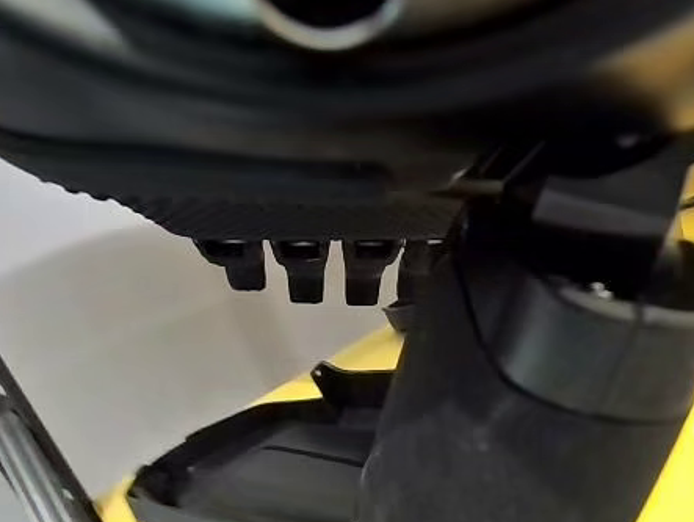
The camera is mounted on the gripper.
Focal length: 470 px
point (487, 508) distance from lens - 6.1 centimetres
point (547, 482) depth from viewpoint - 5.9 centimetres
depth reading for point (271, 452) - 11.1 centimetres
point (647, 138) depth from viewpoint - 5.8 centimetres
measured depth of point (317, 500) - 9.5 centimetres
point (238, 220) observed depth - 9.2 centimetres
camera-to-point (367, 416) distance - 13.2 centimetres
